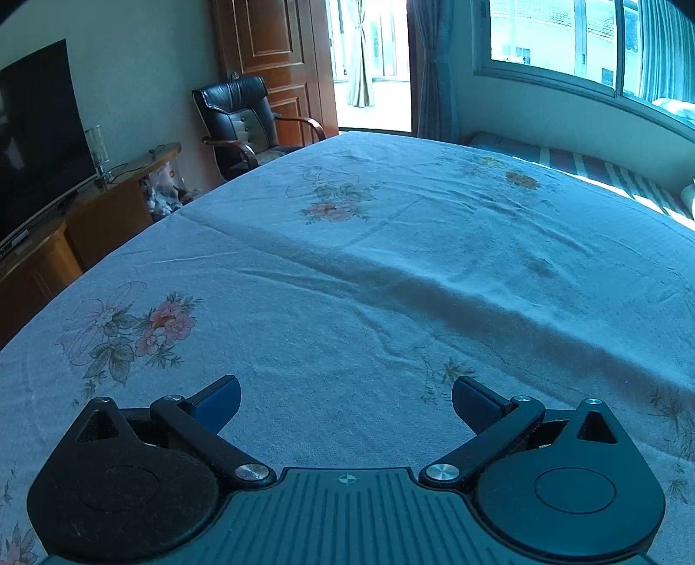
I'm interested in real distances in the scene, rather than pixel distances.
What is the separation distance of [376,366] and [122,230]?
125.9 cm

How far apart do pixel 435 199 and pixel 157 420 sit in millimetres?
348

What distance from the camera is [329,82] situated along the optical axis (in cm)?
203.3

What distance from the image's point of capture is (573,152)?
136.0 cm

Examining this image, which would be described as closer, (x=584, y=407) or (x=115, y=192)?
(x=584, y=407)

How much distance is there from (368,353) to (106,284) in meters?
0.281

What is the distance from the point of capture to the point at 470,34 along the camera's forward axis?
1.246 meters

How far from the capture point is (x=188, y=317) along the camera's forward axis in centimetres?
23.0

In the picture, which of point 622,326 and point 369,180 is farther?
point 369,180

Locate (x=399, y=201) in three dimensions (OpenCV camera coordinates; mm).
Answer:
(57, -111, 347)

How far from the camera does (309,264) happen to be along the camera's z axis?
26.8cm

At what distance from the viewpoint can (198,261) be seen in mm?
285

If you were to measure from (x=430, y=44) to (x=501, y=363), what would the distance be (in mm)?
1848

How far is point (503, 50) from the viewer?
1335 millimetres

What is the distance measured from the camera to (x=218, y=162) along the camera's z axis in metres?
1.420

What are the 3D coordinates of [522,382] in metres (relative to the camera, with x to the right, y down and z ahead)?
(0.105, 0.049, 0.170)

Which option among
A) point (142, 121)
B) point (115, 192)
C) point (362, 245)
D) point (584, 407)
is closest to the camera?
point (584, 407)

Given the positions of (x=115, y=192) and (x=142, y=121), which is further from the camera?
(x=142, y=121)

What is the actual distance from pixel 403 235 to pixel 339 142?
1.182ft

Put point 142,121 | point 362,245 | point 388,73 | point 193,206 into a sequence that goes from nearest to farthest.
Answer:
point 362,245, point 193,206, point 142,121, point 388,73

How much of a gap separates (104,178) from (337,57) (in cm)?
335.1

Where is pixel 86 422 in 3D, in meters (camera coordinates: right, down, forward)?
(-0.075, 0.035, 0.066)

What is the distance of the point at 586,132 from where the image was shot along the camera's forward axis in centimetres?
124.9
